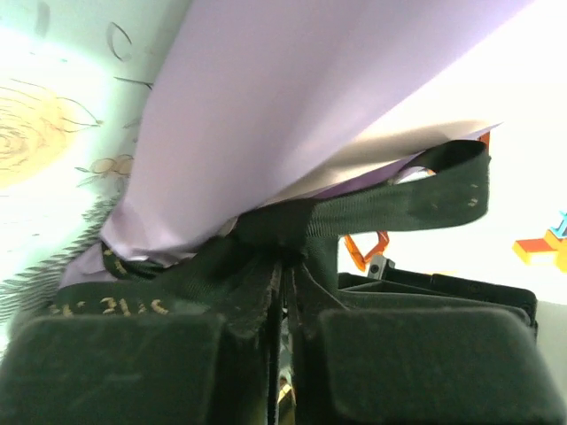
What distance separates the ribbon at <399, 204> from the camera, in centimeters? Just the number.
11.3

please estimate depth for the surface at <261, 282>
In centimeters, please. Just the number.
10.2

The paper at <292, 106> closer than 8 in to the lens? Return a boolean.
true

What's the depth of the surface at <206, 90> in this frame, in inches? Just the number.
4.0

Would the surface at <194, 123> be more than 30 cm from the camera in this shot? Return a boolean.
false

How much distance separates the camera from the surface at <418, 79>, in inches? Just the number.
3.2

